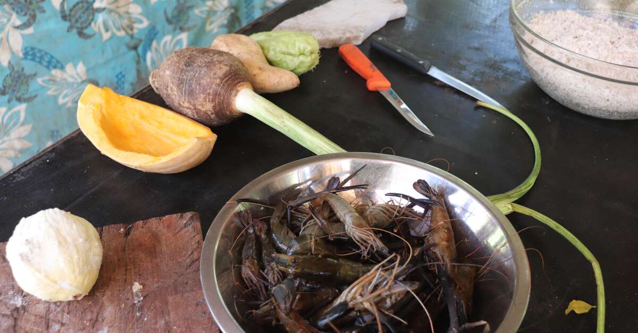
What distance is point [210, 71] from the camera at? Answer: It's about 831 millimetres away.
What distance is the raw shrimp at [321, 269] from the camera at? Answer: It's about 610 millimetres away.
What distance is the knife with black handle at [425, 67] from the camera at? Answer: It's about 975 millimetres away.
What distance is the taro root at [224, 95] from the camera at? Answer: It's about 835 millimetres away.
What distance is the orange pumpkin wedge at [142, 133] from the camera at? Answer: It's about 841 millimetres away.
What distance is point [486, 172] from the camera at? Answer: It's about 825 millimetres away.
